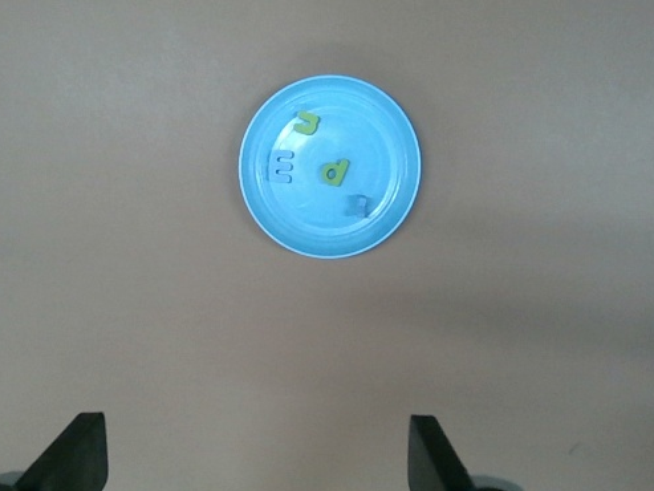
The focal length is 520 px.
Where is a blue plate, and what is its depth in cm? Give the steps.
Pixel: (330, 154)
Edge pixels: (329, 76), (329, 258)
Size in pixels = 258 - 76 = 182 px
Physical size ≈ 20.0 cm
Distance from the camera = focal length × physical size / size in pixels = 520 × 20.0 / 182 = 57.1 cm
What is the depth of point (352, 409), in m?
0.64
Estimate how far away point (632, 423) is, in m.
0.62
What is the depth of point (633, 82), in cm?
54.9
